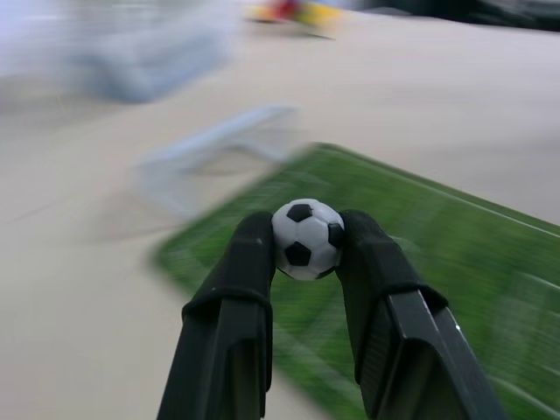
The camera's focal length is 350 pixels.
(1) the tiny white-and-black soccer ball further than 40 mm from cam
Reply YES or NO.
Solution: YES
